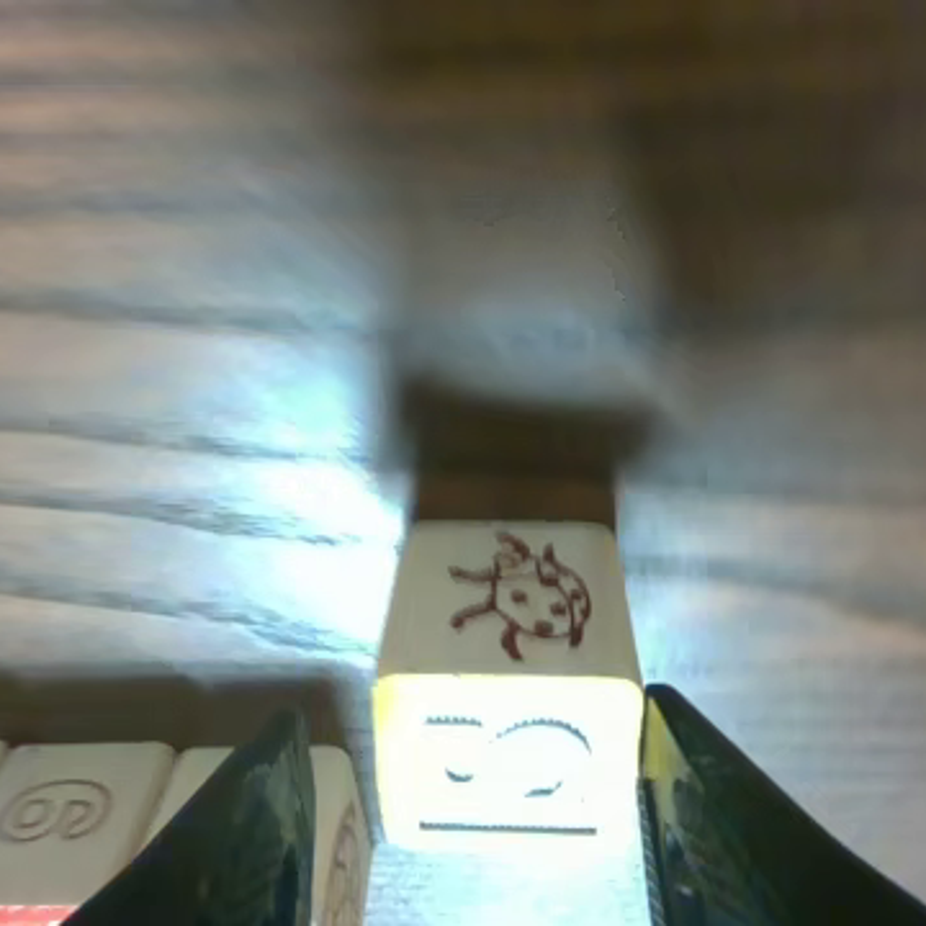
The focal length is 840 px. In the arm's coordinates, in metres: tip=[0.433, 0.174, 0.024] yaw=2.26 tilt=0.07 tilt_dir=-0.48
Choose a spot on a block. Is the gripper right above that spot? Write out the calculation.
Block: pixel (508, 693)
Spot straight below the gripper: (452, 751)
Gap right in the image ≈ 0.006 m
Gap up in the image ≈ 0.009 m
Image right, in the arm's axes = (cos(yaw), sin(yaw)) = (cos(2.26), sin(2.26)) = (-0.636, 0.772)
Image up, in the arm's axes = (-sin(yaw), cos(yaw)) = (-0.772, -0.636)
Move = gap right · image right + gap up · image up = 0.006 · (-0.636, 0.772) + 0.009 · (-0.772, -0.636) = (-0.011, -0.001) m
New position = tip + move = (0.433, 0.174) + (-0.011, -0.001) = (0.422, 0.173) m
Length of the move = √((-0.011)² + (-0.001)²) = 0.011 m
Lined up (within 0.02 m)? 0.011 < 0.02, so yes
